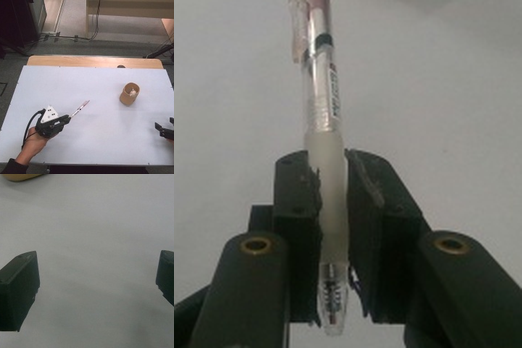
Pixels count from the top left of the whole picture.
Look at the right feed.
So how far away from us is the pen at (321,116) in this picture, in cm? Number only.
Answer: 11
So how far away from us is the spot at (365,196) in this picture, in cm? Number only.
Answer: 9
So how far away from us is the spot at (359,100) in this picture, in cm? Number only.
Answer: 24
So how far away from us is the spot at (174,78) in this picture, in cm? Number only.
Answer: 23
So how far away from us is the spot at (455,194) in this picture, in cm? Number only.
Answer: 21
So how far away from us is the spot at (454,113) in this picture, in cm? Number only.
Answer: 25
